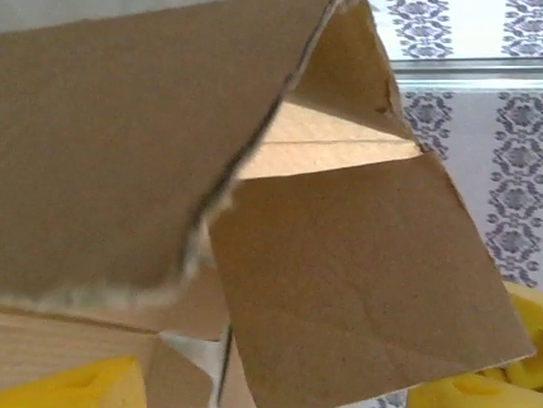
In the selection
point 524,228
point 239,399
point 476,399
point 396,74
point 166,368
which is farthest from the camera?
point 396,74

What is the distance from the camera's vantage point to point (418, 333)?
3.22 inches

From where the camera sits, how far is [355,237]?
9.1 cm

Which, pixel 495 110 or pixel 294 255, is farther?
pixel 495 110

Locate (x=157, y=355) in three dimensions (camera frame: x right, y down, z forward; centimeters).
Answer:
(-6.5, 8.6, 28.4)

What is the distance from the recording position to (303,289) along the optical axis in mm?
87

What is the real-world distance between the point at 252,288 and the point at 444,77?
2.371 ft

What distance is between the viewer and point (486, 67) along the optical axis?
0.704 m

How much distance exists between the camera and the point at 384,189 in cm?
9.6

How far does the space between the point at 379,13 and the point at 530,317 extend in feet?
1.822

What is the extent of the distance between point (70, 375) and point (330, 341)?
44 mm

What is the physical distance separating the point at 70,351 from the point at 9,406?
0.540ft

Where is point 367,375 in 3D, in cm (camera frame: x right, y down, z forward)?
(1.5, 2.7, 7.9)

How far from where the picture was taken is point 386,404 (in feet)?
2.342

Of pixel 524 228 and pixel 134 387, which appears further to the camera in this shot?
pixel 524 228

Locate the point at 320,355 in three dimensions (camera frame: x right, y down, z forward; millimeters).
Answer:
(8, 25, 81)

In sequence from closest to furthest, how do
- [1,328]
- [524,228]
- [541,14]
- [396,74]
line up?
1. [1,328]
2. [541,14]
3. [524,228]
4. [396,74]

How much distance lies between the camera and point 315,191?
0.096m

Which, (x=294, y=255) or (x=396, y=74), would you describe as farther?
(x=396, y=74)

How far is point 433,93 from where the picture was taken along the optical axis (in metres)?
0.755

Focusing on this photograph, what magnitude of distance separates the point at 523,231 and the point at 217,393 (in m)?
0.512

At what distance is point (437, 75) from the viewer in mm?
735

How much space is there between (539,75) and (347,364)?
726 mm
